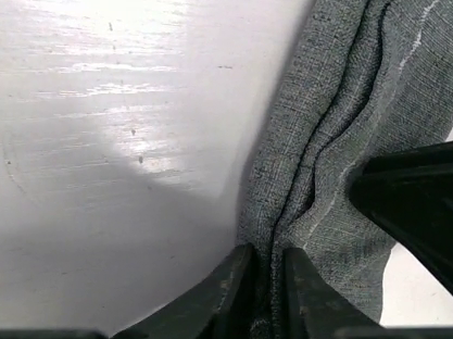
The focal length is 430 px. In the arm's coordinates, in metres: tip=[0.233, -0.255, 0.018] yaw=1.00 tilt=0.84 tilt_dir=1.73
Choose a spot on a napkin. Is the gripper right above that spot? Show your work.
Napkin: at (369, 95)
Where the gripper would land: (266, 252)
Error right in the picture ≈ 0.043 m
Error up in the picture ≈ 0.051 m
Picture right, in the arm's axes = (cos(yaw), sin(yaw)) = (cos(1.00), sin(1.00)) = (0.540, 0.841)
Picture up, in the arm's axes = (-sin(yaw), cos(yaw)) = (-0.841, 0.540)
Move = error right × picture right + error up × picture up = 0.043 × (0.540, 0.841) + 0.051 × (-0.841, 0.540) = (-0.020, 0.064) m
New position = tip + move = (0.233, -0.255) + (-0.020, 0.064) = (0.213, -0.191) m
Distance to move = √((-0.020)² + 0.064²) = 0.067 m
Lined up (within 0.02 m)? 0.067 ≥ 0.02, so no
